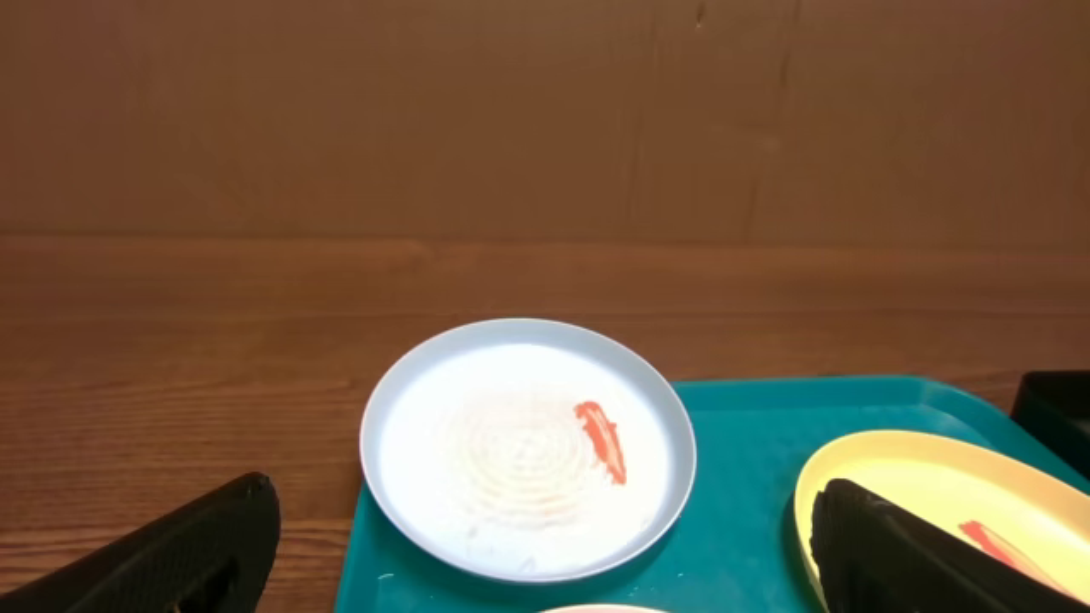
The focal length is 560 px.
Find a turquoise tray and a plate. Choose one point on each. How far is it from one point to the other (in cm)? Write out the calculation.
Turquoise tray: pixel (724, 562), depth ≈ 27.4 cm
Plate: pixel (528, 441), depth ≈ 32.3 cm
Difference across the image ≈ 11.1 cm
Depth difference = 32.3 - 27.4 = 4.9 cm
Total distance = √(difference across the image² + depth difference²) = √(11.1² + 4.9²) = 12.1 cm
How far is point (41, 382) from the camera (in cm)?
36.6
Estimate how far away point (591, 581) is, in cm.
26.0
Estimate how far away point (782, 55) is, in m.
0.554
